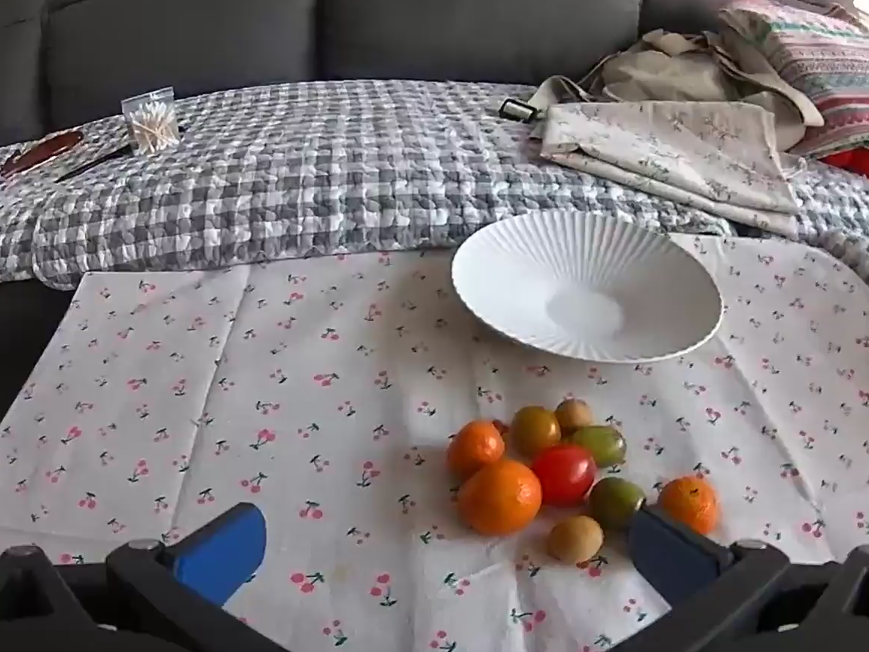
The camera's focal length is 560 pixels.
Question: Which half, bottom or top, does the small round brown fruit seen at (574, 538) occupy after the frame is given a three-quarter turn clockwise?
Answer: top

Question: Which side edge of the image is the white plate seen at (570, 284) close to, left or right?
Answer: right

